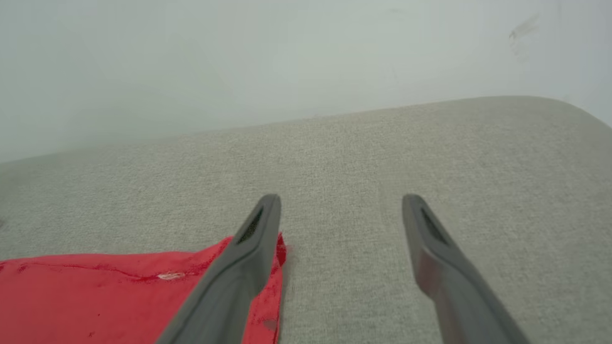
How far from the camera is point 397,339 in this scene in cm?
15.6

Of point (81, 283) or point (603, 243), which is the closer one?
point (603, 243)

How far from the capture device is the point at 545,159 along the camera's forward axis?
0.25 m

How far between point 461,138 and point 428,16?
0.896 ft

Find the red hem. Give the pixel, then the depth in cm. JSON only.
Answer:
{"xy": [62, 314], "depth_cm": 20.5}

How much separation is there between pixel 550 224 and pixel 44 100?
0.76 m

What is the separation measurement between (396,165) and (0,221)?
0.38 metres

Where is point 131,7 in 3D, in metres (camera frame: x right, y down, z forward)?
(-0.258, -0.243, 0.478)

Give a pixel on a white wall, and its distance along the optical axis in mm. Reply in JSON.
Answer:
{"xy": [250, 39], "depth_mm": 497}

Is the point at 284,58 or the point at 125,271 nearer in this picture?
the point at 125,271

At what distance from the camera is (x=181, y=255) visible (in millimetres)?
225

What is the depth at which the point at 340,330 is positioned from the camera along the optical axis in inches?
6.48

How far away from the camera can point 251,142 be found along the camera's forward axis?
0.35 metres

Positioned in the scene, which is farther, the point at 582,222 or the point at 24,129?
the point at 24,129

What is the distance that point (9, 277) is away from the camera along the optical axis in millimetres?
242

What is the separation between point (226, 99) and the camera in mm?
561

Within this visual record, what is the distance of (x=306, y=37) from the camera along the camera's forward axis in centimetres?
49.1

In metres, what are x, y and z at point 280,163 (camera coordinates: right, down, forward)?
(-0.024, -0.009, 0.301)

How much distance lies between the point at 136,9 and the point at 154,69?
0.299 feet
